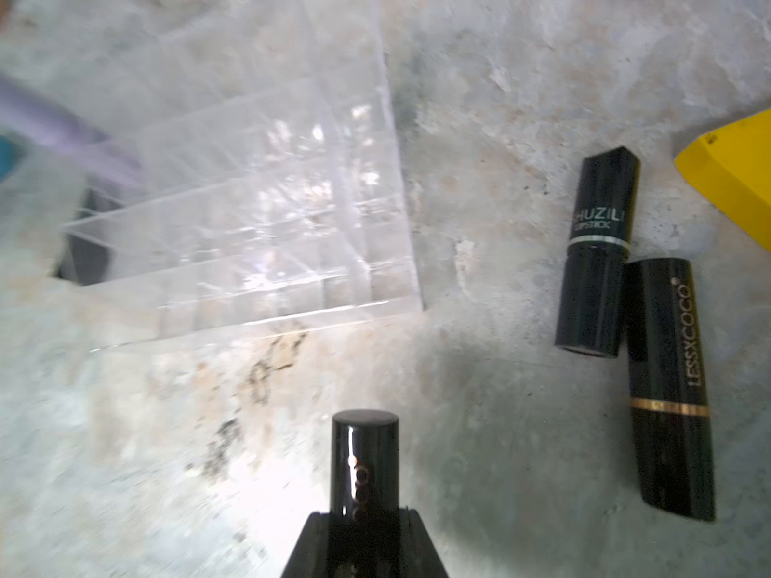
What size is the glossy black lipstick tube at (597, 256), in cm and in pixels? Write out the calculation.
Actual size ≈ 6.6 cm
Opposite edges: (586, 353), (610, 151)
Apparent size = √((610 − 586)² + (353 − 151)²) = 203 px
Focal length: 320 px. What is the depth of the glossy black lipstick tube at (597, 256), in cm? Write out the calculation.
Distance from the camera = focal length × actual size / apparent size = 320 × 6.6 / 203 = 10.4 cm
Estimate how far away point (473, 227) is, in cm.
13.4
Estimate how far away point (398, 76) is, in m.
0.147
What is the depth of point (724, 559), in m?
0.107
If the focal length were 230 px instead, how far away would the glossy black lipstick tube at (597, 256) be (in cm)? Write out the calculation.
Distance from the camera = focal length × actual size / apparent size = 230 × 6.6 / 203 = 7.5 cm
